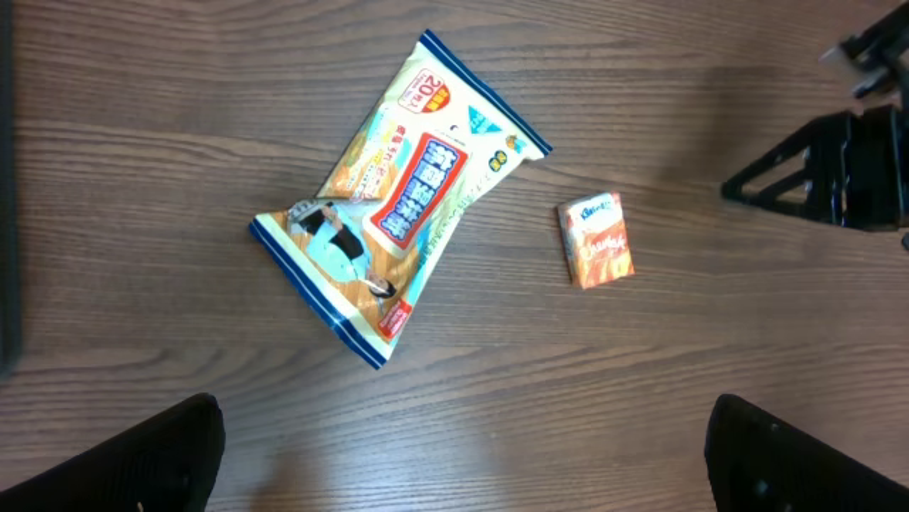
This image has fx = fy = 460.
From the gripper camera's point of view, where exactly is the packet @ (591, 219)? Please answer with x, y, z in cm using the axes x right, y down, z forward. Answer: [12.0, -3.3, 40.8]
